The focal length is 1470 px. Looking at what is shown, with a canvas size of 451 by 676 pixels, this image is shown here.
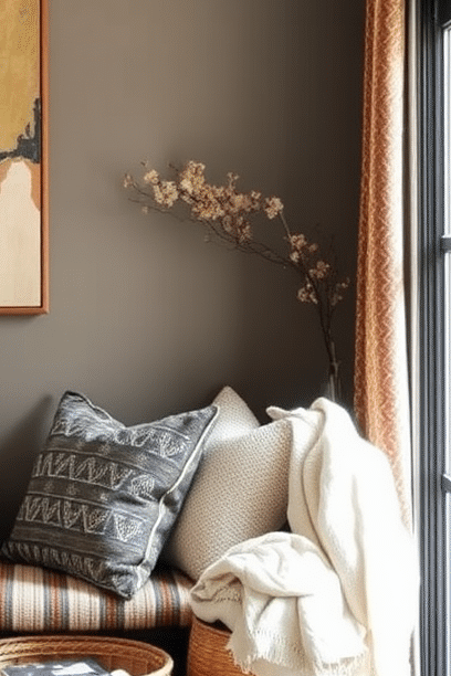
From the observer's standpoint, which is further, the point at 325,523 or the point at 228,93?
the point at 228,93

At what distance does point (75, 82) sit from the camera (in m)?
3.99

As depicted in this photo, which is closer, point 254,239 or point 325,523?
point 325,523

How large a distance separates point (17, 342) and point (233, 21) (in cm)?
105

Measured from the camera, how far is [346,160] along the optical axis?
4.06m

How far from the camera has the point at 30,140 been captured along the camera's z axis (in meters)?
3.93

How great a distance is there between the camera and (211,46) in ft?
13.2

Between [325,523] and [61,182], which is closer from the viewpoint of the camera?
[325,523]

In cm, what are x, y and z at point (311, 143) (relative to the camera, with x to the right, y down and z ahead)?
(23, -53, 405)

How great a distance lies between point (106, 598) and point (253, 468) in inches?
19.1

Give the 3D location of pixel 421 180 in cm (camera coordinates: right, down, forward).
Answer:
(47, -38, 364)

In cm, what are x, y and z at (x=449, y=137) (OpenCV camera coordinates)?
(53, -48, 358)

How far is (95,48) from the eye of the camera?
13.1 feet

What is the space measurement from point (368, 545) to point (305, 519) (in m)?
0.20

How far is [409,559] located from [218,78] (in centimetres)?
143

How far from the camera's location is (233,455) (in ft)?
12.1

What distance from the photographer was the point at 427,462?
12.0 feet

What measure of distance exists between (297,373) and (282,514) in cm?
53

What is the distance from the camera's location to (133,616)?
3497mm

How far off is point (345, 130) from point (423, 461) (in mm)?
962

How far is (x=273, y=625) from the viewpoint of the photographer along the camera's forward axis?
3175 mm
